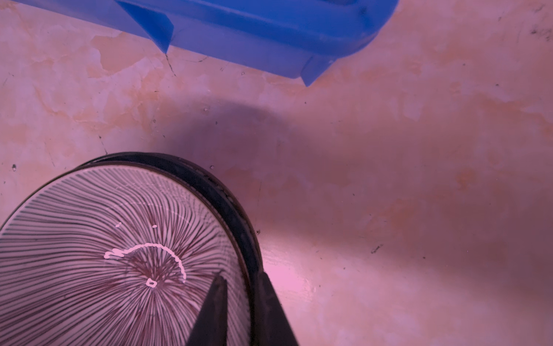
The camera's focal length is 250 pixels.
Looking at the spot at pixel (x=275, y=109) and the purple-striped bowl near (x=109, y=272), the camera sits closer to the purple-striped bowl near (x=109, y=272).
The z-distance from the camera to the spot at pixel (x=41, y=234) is 3.9 in.
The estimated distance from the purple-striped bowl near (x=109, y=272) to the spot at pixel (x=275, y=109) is 5.4 in.
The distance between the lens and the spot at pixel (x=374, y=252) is 7.4 in.
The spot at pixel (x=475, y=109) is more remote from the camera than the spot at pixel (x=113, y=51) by 1.0 in.
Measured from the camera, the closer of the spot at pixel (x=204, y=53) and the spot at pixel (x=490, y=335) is the spot at pixel (x=204, y=53).
